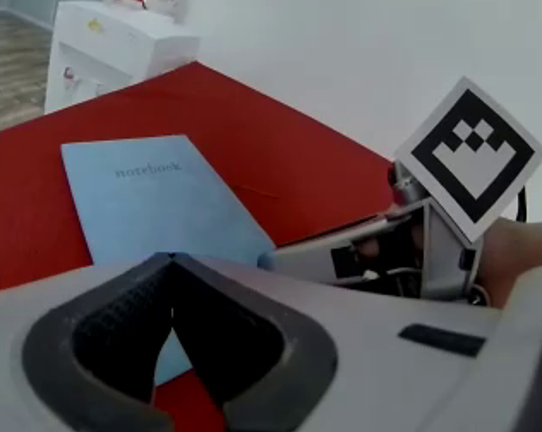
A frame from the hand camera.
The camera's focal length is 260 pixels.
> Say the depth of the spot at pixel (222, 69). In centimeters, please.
approximately 65.2 cm
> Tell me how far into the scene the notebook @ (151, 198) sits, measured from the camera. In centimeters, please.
approximately 20.0 cm
